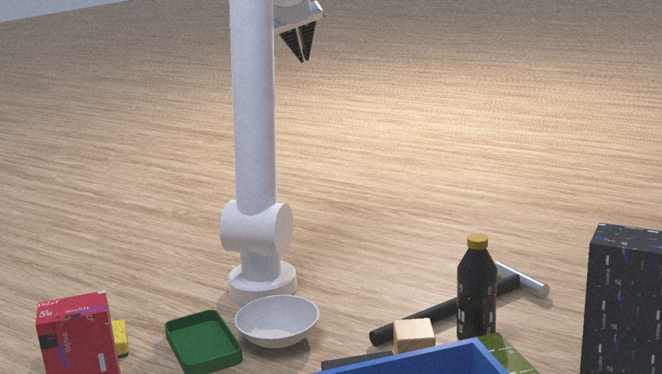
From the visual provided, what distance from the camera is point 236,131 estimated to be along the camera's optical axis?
4.023 ft

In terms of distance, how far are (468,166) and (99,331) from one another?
3.795 ft

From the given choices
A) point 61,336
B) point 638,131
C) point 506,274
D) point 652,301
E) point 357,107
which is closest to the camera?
point 652,301

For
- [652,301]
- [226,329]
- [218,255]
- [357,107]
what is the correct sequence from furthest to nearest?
[357,107]
[218,255]
[226,329]
[652,301]

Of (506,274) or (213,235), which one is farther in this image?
(213,235)

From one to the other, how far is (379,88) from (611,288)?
79.46 inches

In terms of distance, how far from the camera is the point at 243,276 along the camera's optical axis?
1297 mm

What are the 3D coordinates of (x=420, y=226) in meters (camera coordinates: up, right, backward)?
(-0.083, 0.187, -1.549)

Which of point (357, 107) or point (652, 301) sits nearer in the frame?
point (652, 301)

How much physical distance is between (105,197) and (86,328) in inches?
35.95

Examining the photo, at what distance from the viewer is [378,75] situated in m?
2.939

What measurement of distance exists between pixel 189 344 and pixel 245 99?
0.403 meters

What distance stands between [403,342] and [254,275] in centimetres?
33.1

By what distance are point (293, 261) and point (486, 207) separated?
0.469m

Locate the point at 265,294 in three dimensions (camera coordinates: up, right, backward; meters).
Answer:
(-0.183, -0.111, -1.261)

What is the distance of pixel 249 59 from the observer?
3.901 feet

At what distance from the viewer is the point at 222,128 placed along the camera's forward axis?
7.669ft

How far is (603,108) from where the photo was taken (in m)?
2.313

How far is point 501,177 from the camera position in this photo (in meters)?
1.795

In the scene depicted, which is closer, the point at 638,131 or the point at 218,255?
the point at 218,255

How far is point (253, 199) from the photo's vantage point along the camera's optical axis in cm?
123.6

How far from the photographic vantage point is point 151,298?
1.321m

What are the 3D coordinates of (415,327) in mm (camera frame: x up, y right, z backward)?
(-205, 123, -1078)
